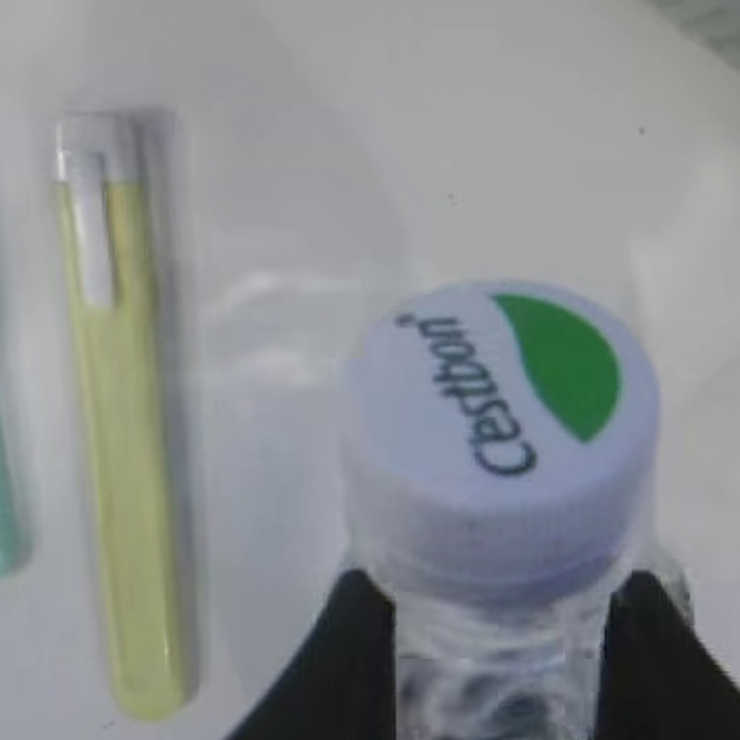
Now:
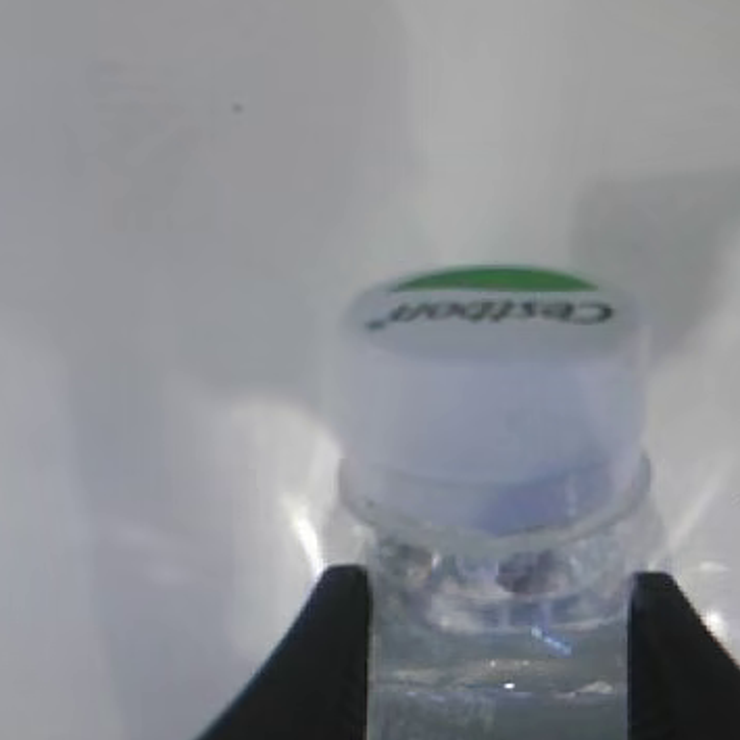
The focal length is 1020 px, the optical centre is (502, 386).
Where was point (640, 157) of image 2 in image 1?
[712, 243]
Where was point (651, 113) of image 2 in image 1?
[718, 216]
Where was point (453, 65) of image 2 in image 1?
[593, 186]
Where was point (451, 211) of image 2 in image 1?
[589, 276]
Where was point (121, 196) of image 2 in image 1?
[387, 265]
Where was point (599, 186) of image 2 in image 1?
[684, 262]
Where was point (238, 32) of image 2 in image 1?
[465, 166]
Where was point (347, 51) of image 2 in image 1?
[529, 177]
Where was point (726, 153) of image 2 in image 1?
out of view
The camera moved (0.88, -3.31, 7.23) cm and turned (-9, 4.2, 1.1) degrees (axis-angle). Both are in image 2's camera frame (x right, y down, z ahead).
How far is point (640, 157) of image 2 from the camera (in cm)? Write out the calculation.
In image 1: (712, 243)
Lens distortion: small
With the camera's turn undone = (712, 243) rotated by (9, -4.2, -1.1) degrees = (637, 74)
Parallax in y = 74 - 157 = -83 px
Pixels from centre = 74 - 386 = -312 px
Depth = (focal length * move down - pixels from centre * move ahead) / parallax = (1020 * (-3.31) - (-312) * 7.23) / (-83) = (-3376.2 - (-2255.76)) / (-83) = -1120.44 / (-83) = 13.5 cm
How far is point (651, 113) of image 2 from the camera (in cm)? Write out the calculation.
In image 1: (718, 216)
Lens distortion: small
With the camera's turn undone = (718, 216) rotated by (9, -4.2, -1.1) degrees = (643, 45)
Parallax in y = 45 - 113 = -68 px
Pixels from centre = 45 - 386 = -341 px
Depth = (focal length * move down - pixels from centre * move ahead) / parallax = (1020 * (-3.31) - (-341) * 7.23) / (-68) = (-3376.2 - (-2465.43)) / (-68) = -910.77 / (-68) = 13.4 cm
